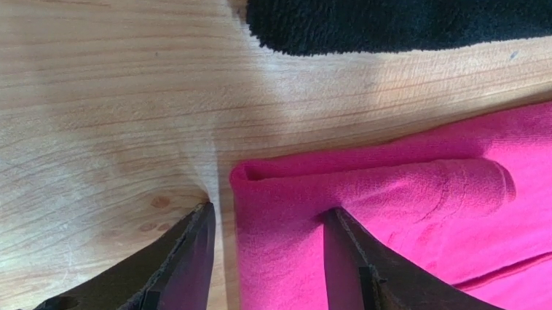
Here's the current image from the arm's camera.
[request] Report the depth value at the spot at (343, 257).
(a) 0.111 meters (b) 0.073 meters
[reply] a
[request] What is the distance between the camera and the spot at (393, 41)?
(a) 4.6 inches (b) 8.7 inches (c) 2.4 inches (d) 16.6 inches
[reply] a
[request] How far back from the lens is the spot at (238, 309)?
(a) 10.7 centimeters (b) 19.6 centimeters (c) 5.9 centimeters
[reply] b
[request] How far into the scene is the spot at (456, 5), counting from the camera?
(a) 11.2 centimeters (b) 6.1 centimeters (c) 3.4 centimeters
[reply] a
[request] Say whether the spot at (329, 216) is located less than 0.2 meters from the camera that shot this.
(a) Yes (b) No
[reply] a
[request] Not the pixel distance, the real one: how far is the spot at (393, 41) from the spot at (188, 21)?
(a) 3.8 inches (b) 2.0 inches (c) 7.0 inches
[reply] b
